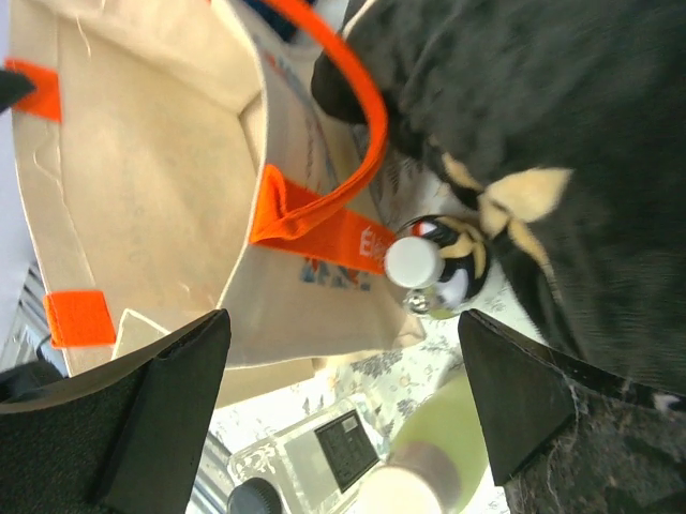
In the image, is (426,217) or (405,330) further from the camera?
(405,330)

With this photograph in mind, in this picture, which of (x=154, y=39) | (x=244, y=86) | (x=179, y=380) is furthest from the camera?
(x=244, y=86)

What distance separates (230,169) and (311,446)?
0.949ft

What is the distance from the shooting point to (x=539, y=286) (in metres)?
0.272

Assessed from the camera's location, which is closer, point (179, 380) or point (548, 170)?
point (179, 380)

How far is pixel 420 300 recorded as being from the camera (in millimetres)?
275

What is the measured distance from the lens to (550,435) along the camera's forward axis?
0.082 metres

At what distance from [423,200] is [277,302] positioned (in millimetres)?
218

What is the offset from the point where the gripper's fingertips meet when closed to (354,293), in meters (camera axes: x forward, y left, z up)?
(0.196, -0.007, -0.008)

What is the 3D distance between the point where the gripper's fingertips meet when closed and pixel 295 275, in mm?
110

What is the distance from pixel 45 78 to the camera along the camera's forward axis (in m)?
0.304

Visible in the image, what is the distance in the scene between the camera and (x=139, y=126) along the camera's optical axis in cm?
36.5

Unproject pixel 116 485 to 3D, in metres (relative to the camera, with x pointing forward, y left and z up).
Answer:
(0.076, 0.042, -0.041)

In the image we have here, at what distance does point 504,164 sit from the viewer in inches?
8.34

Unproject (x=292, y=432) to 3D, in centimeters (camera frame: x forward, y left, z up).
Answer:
(30.5, 4.0, -12.4)

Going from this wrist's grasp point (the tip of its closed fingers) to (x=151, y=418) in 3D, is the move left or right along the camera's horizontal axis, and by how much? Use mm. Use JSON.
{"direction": "left", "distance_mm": 41}

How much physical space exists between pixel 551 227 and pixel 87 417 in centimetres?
20.8

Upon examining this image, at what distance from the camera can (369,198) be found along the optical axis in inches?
16.15

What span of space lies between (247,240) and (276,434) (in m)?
0.166

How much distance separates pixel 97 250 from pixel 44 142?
8.7cm

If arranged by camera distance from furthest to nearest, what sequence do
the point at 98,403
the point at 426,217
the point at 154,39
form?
the point at 154,39, the point at 426,217, the point at 98,403

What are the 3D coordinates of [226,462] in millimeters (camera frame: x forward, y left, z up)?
(498, 144, -240)

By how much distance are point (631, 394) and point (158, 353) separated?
97mm

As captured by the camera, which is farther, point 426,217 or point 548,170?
point 426,217

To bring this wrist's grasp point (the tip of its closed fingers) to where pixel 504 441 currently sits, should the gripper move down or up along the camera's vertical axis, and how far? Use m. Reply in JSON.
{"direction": "down", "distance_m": 0.028}

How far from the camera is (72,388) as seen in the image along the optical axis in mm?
78

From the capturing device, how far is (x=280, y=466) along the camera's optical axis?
27.9 centimetres
